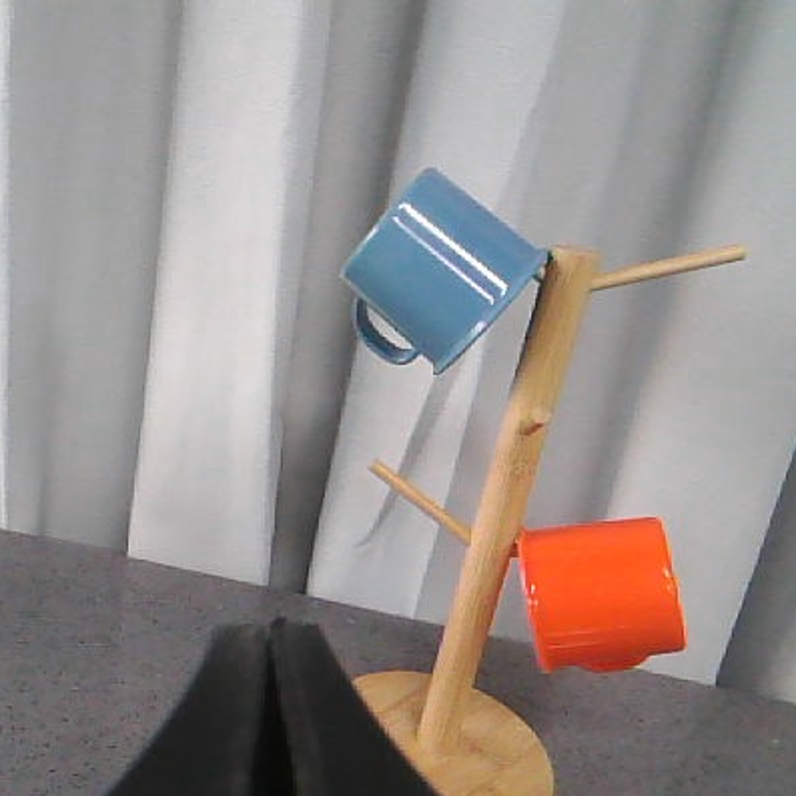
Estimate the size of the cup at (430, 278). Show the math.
True span ≈ 6.6 cm
Edges: (370, 230), (488, 324)
Apparent span = √((488 - 370)² + (324 - 230)²) = 151 px
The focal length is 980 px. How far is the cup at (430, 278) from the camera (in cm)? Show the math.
Depth = focal length · true span / apparent span = 980 · 6.6 / 151 = 42.8 cm
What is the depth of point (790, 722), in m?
0.646
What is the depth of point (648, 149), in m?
0.570
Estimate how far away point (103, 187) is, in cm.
63.7
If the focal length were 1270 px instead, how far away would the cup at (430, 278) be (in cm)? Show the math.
Depth = focal length · true span / apparent span = 1270 · 6.6 / 151 = 55.5 cm
